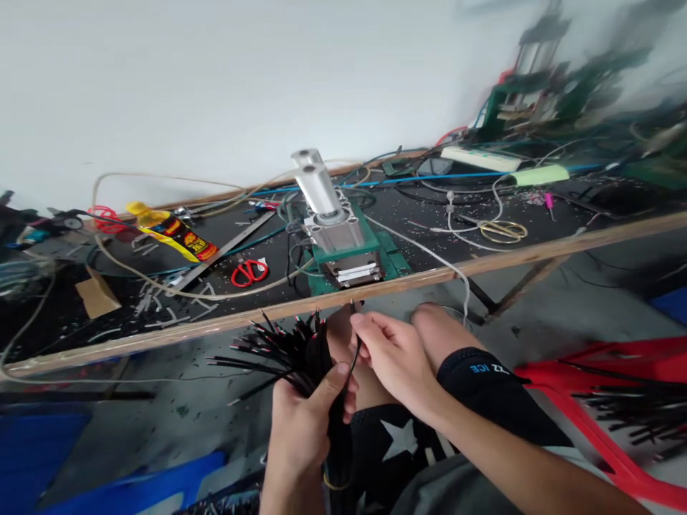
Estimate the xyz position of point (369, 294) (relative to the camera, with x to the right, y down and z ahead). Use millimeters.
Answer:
(45, 82, 379)

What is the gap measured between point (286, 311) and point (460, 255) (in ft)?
1.104

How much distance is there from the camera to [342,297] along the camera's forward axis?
0.376m

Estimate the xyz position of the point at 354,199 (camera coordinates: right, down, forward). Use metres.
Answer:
(0.018, -0.119, 0.348)

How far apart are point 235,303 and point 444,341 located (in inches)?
17.05

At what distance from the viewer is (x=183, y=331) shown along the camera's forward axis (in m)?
0.382

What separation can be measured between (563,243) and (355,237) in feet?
1.241

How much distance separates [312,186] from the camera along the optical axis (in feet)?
0.656

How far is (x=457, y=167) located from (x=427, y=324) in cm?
61.3

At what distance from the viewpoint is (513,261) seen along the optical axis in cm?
37.8

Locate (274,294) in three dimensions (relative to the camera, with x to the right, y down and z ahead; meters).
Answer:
(-0.130, 0.093, 0.431)

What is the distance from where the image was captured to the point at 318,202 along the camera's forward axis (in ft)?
0.713

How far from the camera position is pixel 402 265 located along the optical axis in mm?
395

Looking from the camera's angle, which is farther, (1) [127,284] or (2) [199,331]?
(1) [127,284]

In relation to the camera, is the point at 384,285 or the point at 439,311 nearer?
the point at 384,285

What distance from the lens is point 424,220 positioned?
50.5 cm

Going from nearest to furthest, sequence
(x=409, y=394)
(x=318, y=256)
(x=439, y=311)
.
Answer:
(x=409, y=394), (x=318, y=256), (x=439, y=311)

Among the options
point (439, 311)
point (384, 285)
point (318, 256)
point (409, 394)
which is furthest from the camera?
point (439, 311)

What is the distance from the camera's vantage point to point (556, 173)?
0.508 metres

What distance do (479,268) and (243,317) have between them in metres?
0.423

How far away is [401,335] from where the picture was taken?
228 mm

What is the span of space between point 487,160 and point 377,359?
2.312ft
